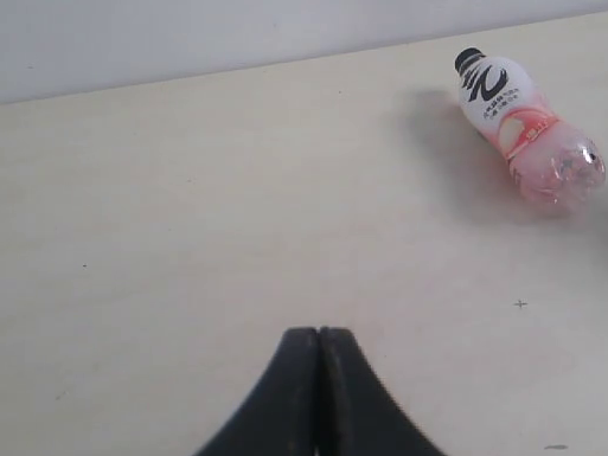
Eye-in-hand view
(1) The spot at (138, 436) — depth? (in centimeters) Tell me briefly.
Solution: Around 36.2 centimeters.
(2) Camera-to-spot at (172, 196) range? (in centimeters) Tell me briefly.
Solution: Depth: 51.2 centimeters.
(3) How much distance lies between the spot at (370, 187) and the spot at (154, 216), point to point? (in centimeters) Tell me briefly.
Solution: My estimate is 18.8 centimeters.
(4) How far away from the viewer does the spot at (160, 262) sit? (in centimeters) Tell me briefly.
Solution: That's 45.8 centimeters.
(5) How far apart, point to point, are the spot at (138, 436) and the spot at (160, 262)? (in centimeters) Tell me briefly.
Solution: I'd say 13.9 centimeters.
